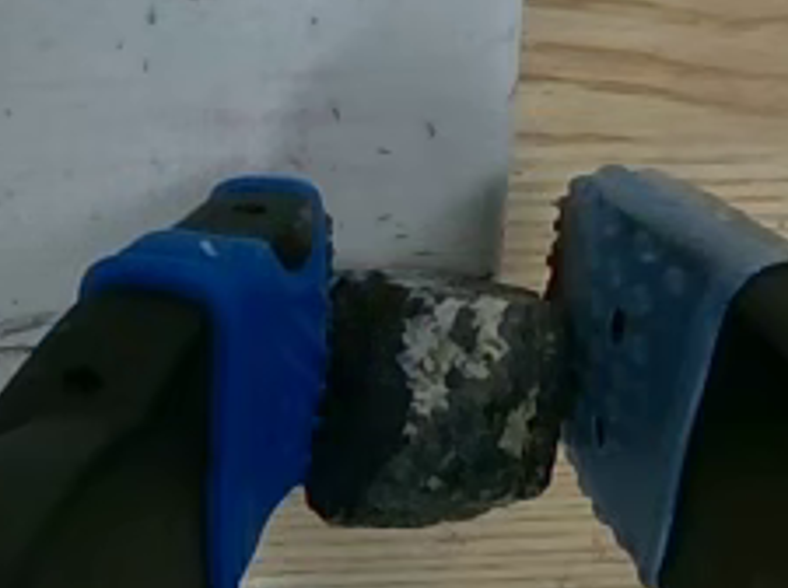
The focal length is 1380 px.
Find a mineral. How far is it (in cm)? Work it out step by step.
Location: (425, 397)
Edge pixels: (326, 395), (559, 421)
Apparent size = √((559 − 326)² + (421 − 395)²) = 234 px
Real size ≈ 2.2 cm
Distance from the camera = focal length × real size / apparent size = 1380 × 2.2 / 234 = 13.0 cm
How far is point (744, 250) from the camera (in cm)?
11.2
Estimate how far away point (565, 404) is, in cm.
13.3
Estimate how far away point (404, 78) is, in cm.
10.8
